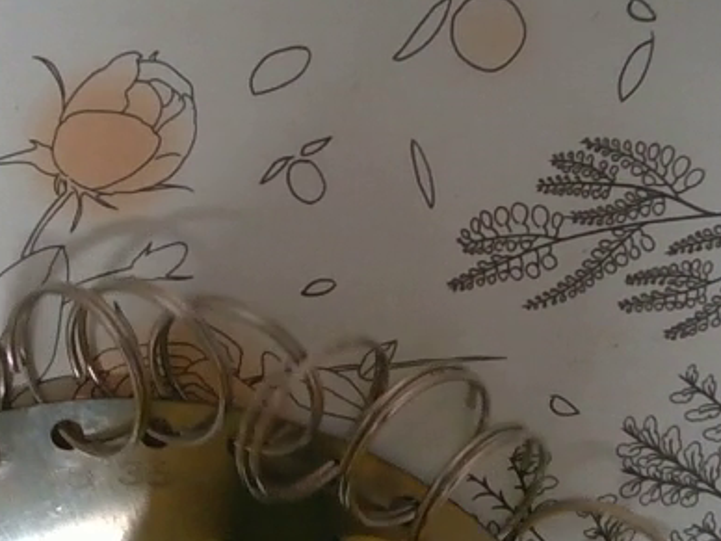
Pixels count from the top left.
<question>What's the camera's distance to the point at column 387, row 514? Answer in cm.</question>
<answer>9.7</answer>
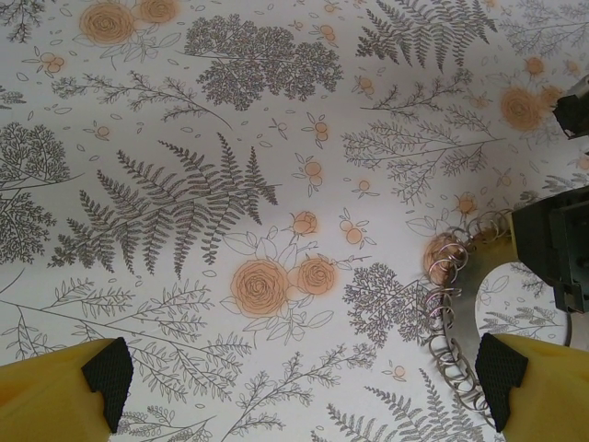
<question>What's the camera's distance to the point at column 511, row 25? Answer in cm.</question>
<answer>35.9</answer>
